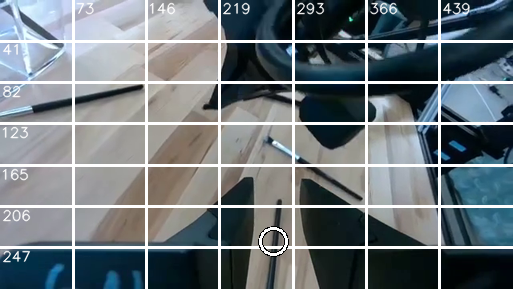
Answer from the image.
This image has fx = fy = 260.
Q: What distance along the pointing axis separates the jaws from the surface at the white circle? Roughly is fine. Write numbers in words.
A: One hundred thirteen millimetres.
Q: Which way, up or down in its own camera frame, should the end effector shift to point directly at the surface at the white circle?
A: Down.
